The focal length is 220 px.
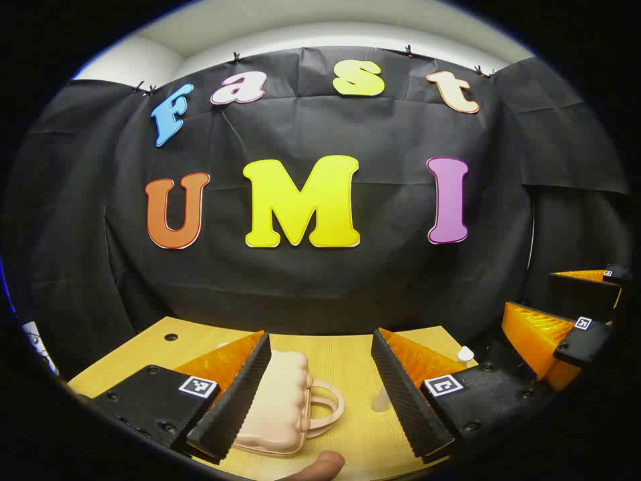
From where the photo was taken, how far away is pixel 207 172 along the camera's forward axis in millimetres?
580

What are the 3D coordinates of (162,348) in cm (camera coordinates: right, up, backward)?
(-50.5, -38.4, -44.2)

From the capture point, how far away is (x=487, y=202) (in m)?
0.531

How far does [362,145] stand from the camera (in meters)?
0.548

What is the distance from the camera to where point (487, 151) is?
0.512 metres

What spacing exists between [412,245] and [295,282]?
356mm

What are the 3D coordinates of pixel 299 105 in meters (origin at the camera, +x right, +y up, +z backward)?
(-0.070, 0.490, -0.544)

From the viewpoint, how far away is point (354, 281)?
586mm

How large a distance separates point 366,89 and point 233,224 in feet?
2.173

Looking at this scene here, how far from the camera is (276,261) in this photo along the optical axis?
0.587 meters

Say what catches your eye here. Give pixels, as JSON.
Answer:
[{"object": "small peach-pink suitcase", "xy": [277, 404]}]

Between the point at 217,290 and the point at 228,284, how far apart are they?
0.051 meters

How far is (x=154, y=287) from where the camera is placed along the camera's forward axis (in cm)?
59.8

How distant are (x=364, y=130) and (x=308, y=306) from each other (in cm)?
62.3

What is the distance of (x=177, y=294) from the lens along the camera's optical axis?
0.604m
